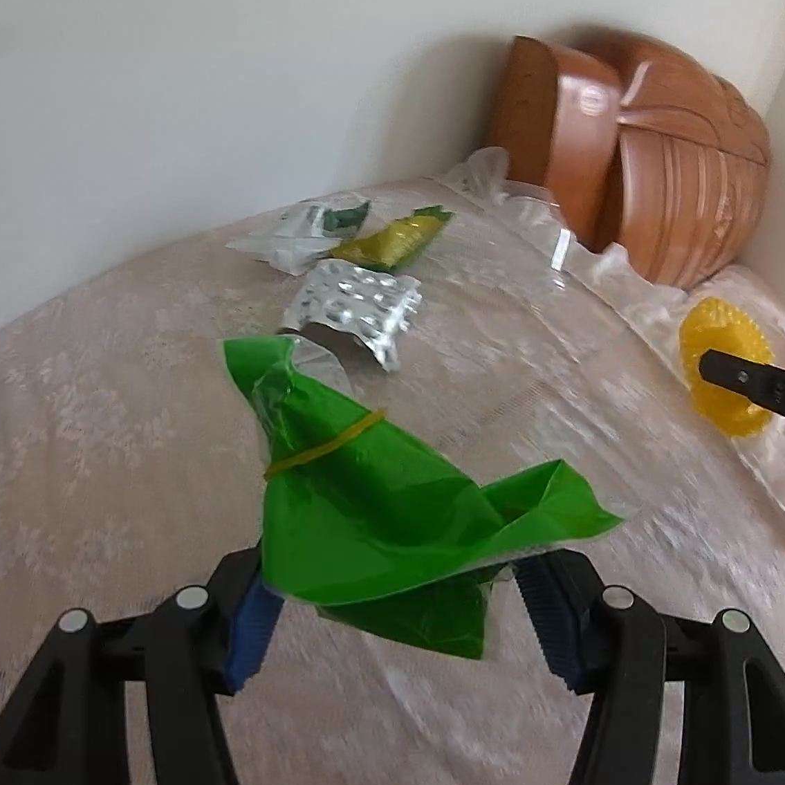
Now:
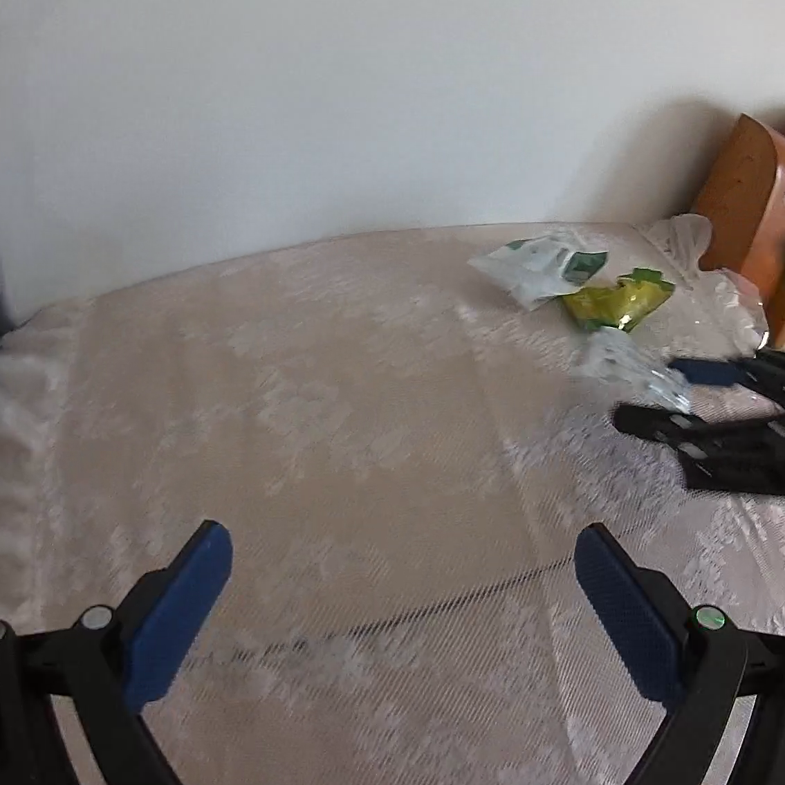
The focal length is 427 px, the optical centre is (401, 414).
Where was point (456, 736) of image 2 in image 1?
[262, 705]
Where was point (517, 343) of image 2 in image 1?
[281, 307]
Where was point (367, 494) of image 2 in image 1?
[141, 476]
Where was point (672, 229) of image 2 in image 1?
[467, 168]
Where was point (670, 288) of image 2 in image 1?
[448, 216]
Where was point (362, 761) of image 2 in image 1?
hidden
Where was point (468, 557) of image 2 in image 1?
[234, 515]
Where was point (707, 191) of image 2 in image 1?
[497, 121]
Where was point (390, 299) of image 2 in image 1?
[165, 301]
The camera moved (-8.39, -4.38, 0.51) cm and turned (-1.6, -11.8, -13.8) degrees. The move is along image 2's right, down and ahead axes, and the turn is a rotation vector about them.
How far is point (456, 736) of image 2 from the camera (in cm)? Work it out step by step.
Match in image 1: (262, 705)
Lens distortion: too large to triangulate
Depth by eye ≈ 15.9 cm
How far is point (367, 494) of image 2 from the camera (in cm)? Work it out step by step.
Match in image 1: (141, 476)
Lens distortion: too large to triangulate
Depth by eye ≈ 22.0 cm
